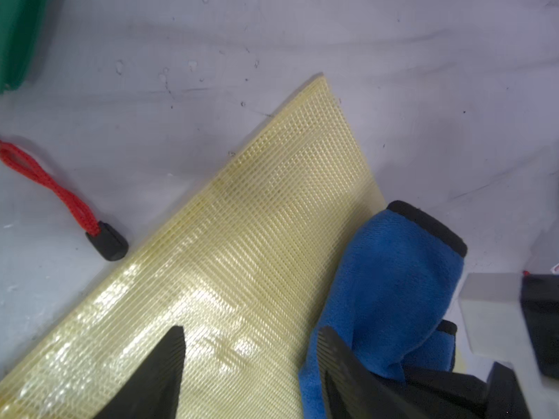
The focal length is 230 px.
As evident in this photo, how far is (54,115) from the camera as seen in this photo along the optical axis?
0.093 m

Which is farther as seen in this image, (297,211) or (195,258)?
(297,211)

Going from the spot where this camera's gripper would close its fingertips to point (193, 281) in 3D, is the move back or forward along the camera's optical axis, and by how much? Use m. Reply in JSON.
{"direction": "forward", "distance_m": 0.039}

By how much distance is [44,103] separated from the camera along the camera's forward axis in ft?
0.297

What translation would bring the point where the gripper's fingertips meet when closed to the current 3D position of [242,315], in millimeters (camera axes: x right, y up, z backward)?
(-15, -16, -57)

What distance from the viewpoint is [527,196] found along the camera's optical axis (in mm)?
293

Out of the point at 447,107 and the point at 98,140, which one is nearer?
the point at 98,140

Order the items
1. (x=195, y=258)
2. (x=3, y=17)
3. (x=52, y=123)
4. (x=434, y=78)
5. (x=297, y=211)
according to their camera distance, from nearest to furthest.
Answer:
(x=3, y=17)
(x=52, y=123)
(x=195, y=258)
(x=297, y=211)
(x=434, y=78)

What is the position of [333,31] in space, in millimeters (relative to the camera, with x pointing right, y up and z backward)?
(33, 104, -149)

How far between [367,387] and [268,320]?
0.334ft

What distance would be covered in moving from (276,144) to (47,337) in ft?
0.502

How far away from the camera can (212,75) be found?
0.121 m

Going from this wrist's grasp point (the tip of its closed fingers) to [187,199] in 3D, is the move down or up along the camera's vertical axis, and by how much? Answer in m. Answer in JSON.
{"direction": "up", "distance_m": 0.054}

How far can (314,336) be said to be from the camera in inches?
6.77

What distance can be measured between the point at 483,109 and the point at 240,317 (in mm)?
268

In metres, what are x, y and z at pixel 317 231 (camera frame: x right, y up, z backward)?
(0.025, -0.014, -0.168)

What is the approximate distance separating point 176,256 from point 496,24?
0.312 meters

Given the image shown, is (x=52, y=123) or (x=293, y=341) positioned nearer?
(x=52, y=123)

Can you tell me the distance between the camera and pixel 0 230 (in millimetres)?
91

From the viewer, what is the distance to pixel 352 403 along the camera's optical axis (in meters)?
0.069

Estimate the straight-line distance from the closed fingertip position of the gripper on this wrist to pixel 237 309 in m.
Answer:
0.058

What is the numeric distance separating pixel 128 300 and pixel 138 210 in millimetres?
47

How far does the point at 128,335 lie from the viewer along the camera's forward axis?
123 millimetres

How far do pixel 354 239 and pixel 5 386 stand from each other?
20.8cm

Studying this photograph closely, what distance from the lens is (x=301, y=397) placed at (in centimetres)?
18.2

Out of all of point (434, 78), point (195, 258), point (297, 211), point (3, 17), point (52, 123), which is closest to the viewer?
point (3, 17)

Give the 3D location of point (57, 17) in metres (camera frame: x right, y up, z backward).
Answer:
(-0.093, 0.075, -0.088)
